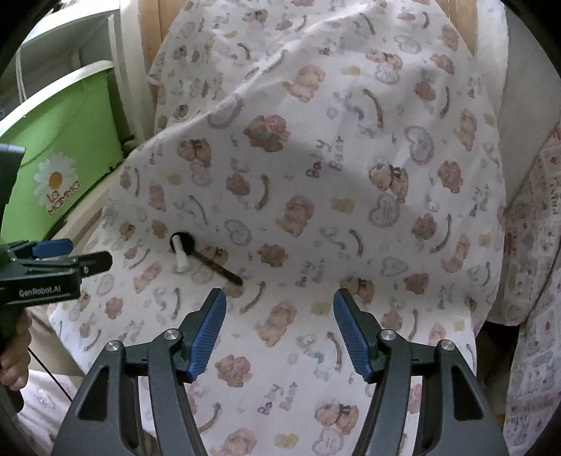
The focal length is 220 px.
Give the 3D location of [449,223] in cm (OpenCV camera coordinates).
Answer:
(15.4, -1.1, 15.2)

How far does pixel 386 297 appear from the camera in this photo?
205mm

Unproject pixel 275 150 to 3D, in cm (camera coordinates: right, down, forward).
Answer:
(-0.3, -6.4, 15.3)

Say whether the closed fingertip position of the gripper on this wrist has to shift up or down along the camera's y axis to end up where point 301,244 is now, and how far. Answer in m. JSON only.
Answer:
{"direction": "up", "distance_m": 0.028}

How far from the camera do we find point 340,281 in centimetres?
22.2

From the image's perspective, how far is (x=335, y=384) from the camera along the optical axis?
5.91 inches

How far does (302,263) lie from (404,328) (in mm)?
132

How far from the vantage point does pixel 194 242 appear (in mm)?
256

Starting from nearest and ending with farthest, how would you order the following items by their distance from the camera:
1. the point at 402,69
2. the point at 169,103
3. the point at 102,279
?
1. the point at 402,69
2. the point at 102,279
3. the point at 169,103

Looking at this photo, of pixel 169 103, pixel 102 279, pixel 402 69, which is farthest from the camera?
pixel 169 103

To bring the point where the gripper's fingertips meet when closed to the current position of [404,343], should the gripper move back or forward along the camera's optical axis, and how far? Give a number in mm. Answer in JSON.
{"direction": "back", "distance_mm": 64}

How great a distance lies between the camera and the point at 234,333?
0.615 feet

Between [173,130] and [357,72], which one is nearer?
[357,72]

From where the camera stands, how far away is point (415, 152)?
0.15 m

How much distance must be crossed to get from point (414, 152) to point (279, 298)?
188 millimetres

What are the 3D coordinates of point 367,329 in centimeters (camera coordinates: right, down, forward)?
(3.6, 3.8, 7.7)

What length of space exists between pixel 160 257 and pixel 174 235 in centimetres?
3.5

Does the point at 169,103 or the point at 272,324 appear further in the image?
the point at 169,103

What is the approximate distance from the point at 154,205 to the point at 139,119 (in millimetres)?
319

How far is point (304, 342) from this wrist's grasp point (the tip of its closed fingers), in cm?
8.2

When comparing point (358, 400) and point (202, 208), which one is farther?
point (202, 208)

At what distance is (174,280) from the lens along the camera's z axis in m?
0.23

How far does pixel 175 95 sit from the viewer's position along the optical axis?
0.30 m

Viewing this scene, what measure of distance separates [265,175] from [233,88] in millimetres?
144

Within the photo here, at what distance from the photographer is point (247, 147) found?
15.7cm

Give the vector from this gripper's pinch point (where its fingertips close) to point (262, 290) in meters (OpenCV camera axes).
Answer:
(-0.020, 0.020, 0.090)

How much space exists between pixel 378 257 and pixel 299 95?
0.536 feet
